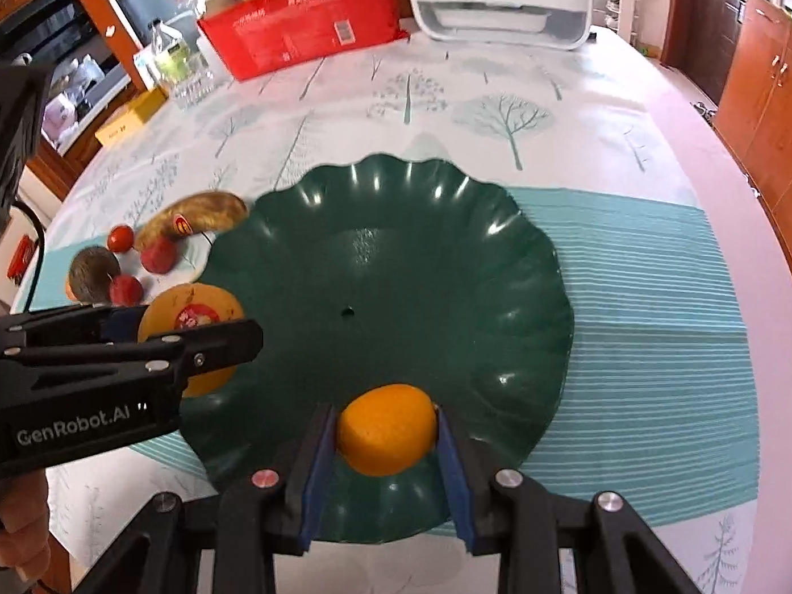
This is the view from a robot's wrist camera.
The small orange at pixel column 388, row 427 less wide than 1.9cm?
No.
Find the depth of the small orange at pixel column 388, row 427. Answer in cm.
Roughly 10.8cm.
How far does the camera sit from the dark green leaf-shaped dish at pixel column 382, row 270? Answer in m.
The dark green leaf-shaped dish at pixel column 382, row 270 sits about 0.211m away.
